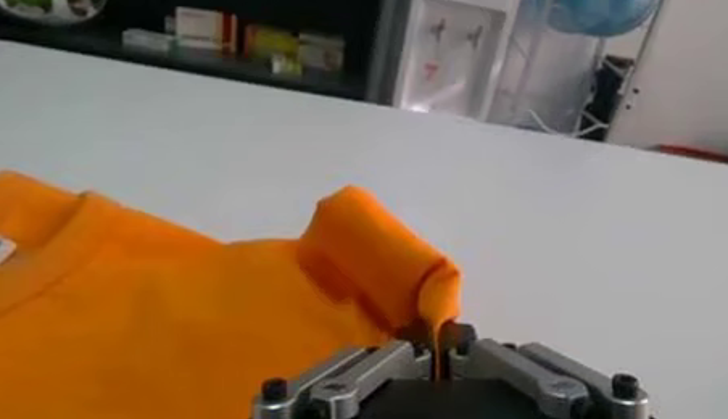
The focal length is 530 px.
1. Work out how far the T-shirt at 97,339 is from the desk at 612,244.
36.2cm
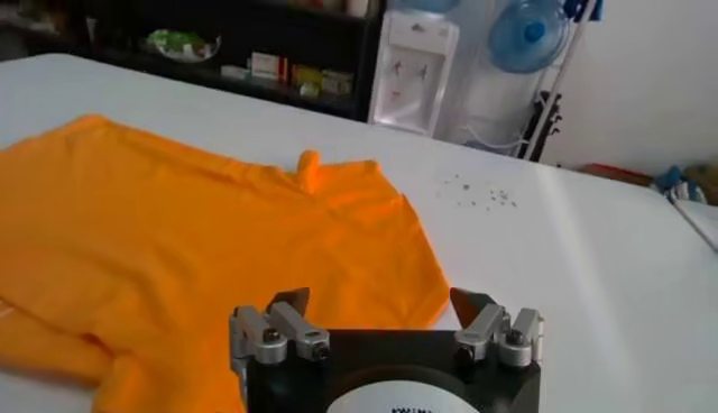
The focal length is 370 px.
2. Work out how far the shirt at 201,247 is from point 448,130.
167.6cm
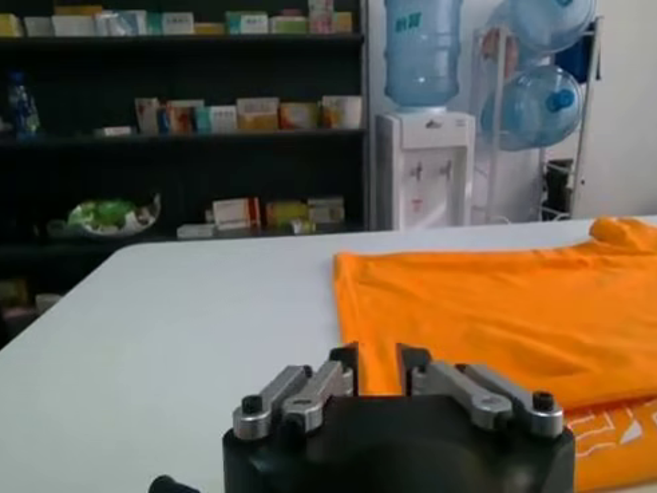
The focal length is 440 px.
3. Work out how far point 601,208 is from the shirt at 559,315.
199.3cm
